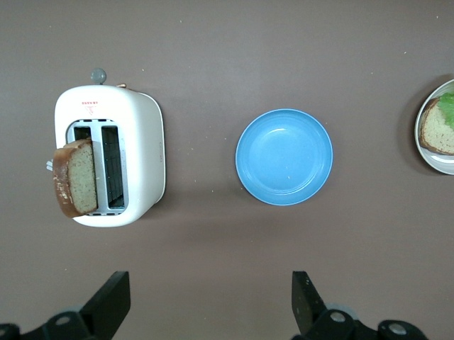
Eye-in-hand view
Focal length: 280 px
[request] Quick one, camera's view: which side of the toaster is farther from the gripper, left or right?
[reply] left
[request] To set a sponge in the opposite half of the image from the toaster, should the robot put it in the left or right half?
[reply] right
